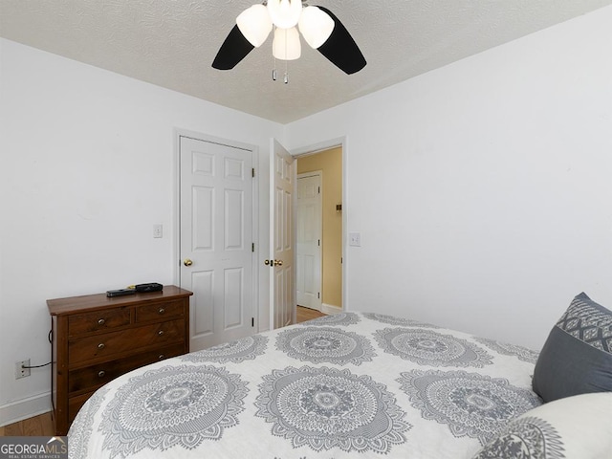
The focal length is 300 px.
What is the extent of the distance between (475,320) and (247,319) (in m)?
2.10

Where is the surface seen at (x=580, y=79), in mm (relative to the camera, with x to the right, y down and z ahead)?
(1517, -826, 1681)

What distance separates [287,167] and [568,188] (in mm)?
2246

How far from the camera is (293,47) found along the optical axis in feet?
4.77

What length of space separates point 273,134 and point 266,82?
96cm

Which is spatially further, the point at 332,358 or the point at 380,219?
the point at 380,219

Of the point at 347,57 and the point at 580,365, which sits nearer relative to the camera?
the point at 580,365

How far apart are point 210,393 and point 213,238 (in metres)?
2.06

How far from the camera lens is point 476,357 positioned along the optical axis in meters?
1.28

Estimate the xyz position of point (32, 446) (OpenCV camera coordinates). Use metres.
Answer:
(-1.30, 1.03, 1.44)

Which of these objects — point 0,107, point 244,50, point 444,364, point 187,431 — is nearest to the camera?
point 187,431

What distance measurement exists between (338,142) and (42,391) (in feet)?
9.75

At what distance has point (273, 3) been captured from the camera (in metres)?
1.21

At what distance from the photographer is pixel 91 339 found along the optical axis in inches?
73.6

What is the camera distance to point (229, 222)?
3004 millimetres

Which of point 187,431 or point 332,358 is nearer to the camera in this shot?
point 187,431

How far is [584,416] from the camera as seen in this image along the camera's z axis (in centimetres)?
60

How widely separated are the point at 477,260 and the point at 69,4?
280 centimetres

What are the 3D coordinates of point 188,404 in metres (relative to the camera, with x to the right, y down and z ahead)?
(-0.35, 0.52, 0.90)

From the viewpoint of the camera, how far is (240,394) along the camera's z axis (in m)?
0.97

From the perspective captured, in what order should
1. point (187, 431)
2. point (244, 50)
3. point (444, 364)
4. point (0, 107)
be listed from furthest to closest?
1. point (0, 107)
2. point (244, 50)
3. point (444, 364)
4. point (187, 431)

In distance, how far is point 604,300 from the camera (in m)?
1.62

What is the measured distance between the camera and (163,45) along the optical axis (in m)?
1.94
